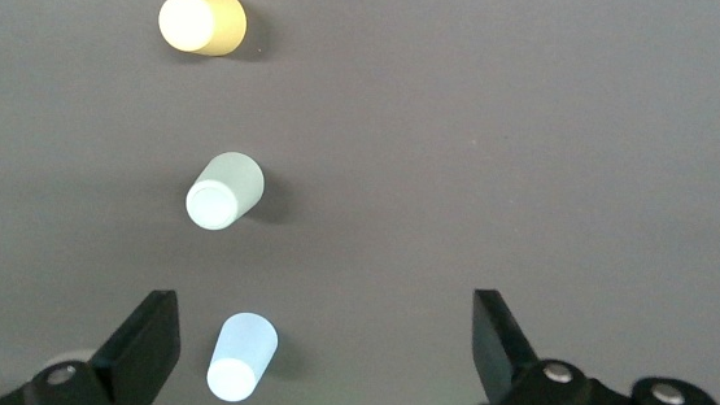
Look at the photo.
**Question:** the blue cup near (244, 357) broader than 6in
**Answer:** No.

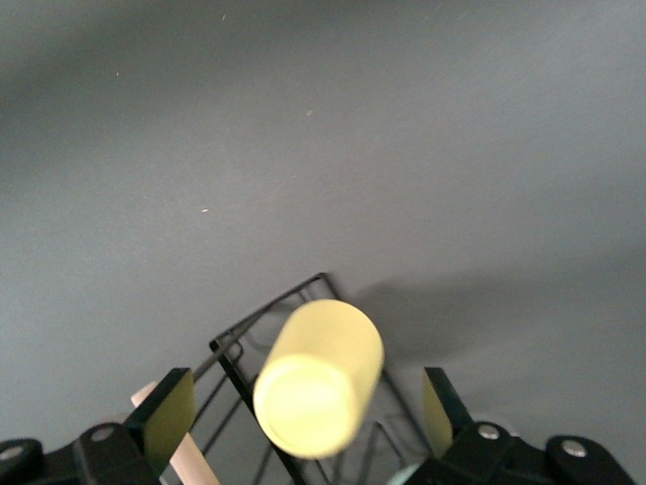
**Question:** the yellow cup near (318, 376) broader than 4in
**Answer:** No.

